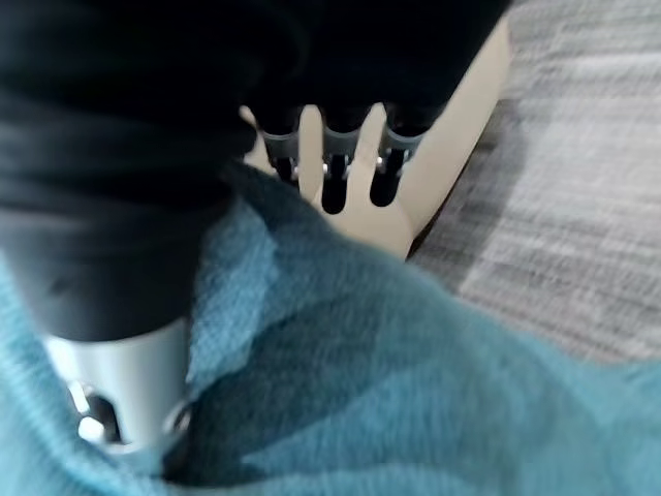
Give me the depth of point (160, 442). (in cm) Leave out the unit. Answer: 6.9
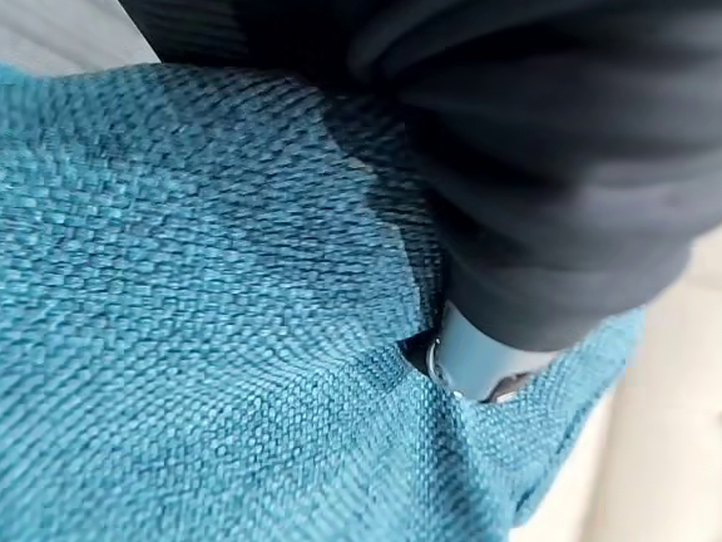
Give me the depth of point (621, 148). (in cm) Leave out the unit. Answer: 5.6
